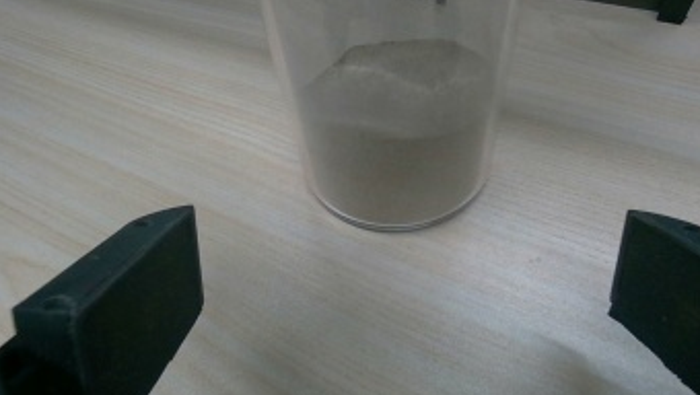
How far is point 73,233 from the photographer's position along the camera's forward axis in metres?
0.201

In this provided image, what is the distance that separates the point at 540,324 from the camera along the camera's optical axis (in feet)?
0.505

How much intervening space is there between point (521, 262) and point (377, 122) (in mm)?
81

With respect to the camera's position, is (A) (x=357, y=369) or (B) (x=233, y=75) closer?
(A) (x=357, y=369)

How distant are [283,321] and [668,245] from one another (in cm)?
12.3

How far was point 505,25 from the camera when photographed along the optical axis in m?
0.131

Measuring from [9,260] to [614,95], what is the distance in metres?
0.295

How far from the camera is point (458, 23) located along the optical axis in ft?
0.388

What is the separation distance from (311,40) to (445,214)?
0.092 metres

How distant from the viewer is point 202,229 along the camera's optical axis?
0.197m

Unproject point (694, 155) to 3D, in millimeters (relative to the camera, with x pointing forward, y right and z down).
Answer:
(195, 156, -19)

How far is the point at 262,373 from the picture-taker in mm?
153

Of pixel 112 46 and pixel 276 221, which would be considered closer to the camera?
pixel 276 221

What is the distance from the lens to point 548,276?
0.542 feet

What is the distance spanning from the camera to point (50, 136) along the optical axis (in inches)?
9.72

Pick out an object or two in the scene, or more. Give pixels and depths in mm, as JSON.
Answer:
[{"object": "jar", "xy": [394, 122], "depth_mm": 141}]

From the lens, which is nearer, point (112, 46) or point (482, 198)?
point (482, 198)

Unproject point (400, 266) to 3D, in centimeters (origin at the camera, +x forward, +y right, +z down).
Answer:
(17.5, 2.0, 2.7)
